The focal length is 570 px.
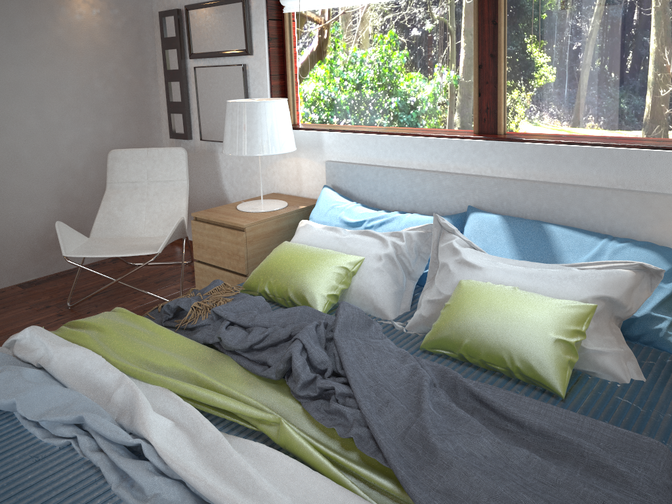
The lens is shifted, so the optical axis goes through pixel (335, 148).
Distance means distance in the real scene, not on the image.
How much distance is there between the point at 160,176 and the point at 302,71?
1.11 metres

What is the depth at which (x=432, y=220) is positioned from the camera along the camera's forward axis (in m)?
2.59

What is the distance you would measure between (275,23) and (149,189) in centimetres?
130

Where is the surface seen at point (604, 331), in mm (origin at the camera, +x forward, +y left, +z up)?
(1821, -853, -584)

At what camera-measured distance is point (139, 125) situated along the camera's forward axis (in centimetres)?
412

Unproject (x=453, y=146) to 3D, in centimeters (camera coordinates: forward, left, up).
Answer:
(270, -55, 1)

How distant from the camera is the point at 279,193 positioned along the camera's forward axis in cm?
352

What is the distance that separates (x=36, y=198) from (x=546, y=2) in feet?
10.4

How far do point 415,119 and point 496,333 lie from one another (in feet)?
4.71

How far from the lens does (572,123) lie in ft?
8.09

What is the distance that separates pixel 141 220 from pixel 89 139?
0.75m

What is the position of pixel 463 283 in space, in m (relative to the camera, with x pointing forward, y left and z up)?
(1.97, -0.44, -0.47)

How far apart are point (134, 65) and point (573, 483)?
3724mm

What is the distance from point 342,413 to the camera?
1.39m

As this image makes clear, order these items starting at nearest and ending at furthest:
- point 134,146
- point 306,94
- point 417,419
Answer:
1. point 417,419
2. point 306,94
3. point 134,146

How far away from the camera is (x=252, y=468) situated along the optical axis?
1.29m

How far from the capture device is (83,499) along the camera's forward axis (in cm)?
129

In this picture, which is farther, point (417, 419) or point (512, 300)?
point (512, 300)

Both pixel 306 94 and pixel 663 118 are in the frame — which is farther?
pixel 306 94

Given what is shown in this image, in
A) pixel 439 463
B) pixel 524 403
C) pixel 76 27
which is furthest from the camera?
pixel 76 27

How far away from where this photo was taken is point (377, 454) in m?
1.25

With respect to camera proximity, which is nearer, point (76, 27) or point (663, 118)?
point (663, 118)

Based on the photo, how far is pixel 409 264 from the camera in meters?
2.33
